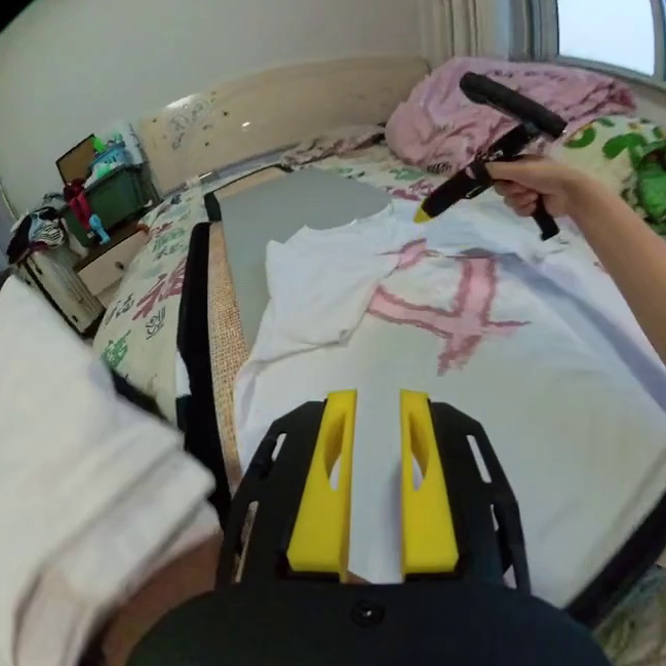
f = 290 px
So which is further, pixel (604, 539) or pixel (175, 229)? Looks like pixel (175, 229).
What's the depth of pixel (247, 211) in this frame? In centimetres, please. Roughly 109.8 cm from the viewpoint.
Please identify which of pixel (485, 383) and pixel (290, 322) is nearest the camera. It's pixel (485, 383).
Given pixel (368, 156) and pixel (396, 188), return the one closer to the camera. It looks like pixel (396, 188) is nearer.
